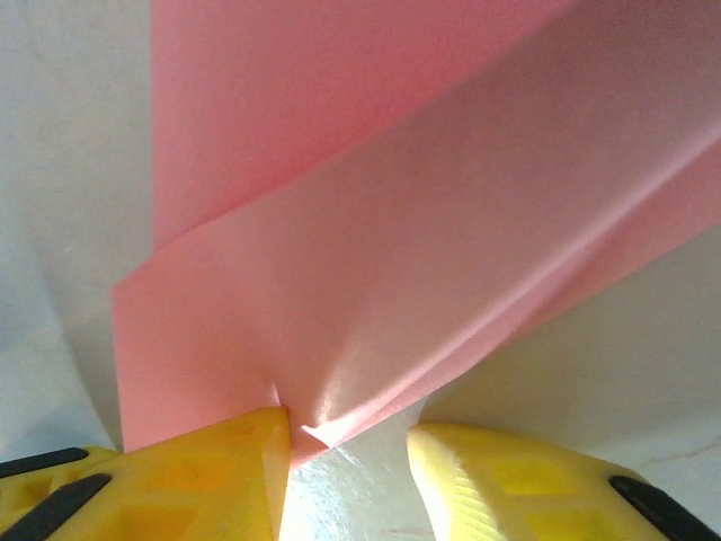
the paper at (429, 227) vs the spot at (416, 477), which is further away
The spot at (416, 477).
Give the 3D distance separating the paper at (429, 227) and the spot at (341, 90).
2.4 cm.
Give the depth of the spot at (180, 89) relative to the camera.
6.4 cm.
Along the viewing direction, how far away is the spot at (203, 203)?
6.8 cm.
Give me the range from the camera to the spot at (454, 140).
6.1 cm.
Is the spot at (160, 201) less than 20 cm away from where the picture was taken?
Yes.
